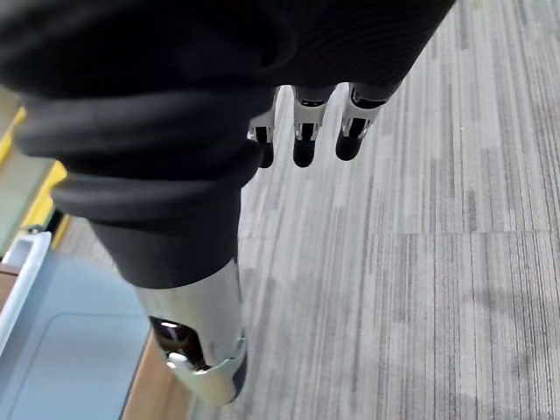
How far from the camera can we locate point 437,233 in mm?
539

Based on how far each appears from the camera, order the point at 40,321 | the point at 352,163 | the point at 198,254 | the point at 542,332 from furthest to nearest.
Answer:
the point at 352,163 > the point at 40,321 > the point at 542,332 > the point at 198,254

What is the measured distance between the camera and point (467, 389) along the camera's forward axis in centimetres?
42.4

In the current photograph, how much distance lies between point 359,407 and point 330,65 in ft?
1.967

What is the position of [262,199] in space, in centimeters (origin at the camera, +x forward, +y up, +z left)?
(85.2, 6.4, 3.2)

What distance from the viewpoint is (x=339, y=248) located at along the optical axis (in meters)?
0.641

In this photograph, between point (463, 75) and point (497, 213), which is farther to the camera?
point (463, 75)

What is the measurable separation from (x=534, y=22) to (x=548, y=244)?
536 millimetres

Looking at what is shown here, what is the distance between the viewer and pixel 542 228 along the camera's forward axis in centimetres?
45.1

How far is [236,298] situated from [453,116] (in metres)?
0.722

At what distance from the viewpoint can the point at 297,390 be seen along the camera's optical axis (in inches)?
22.35

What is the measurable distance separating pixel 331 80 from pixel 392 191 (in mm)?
617

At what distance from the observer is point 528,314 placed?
1.378 feet

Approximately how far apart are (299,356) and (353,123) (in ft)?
1.899

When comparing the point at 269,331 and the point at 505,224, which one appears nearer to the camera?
the point at 505,224

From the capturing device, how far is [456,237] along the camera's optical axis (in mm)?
517

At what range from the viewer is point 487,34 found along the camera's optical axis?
0.640 m

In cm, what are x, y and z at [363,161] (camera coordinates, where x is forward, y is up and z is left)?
(69.6, 15.3, -23.7)

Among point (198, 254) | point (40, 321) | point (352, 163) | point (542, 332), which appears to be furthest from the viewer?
point (352, 163)

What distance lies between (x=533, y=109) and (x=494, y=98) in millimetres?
77

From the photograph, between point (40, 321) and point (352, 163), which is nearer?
point (40, 321)

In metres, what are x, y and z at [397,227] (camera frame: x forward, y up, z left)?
(0.584, -0.016, -0.274)

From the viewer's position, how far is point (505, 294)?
1.462 feet
